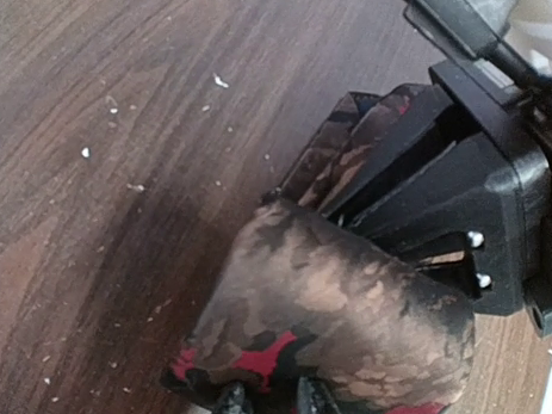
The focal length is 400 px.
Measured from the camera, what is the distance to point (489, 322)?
0.184 meters

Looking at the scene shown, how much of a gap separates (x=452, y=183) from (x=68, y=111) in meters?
0.141

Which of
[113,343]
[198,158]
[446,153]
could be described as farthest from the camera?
[198,158]

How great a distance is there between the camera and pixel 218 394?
9.2cm

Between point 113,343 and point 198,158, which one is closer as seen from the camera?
point 113,343

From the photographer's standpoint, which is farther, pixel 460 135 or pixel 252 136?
pixel 252 136

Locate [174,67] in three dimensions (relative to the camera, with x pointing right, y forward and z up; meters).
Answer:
(-0.045, 0.166, 0.061)

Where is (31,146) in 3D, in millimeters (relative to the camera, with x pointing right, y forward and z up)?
(-95, 134, 23)

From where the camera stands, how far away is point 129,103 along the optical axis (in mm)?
154

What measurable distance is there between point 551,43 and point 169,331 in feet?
0.478

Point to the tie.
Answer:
(346, 310)

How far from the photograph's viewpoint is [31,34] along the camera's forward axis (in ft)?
0.479

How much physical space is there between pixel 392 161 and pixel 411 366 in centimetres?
6.3

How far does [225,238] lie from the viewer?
15.2 centimetres

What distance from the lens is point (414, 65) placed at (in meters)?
0.222

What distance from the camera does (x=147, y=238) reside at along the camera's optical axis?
14.1cm

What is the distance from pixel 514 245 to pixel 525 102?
0.138ft

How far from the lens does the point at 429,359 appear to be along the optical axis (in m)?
0.085
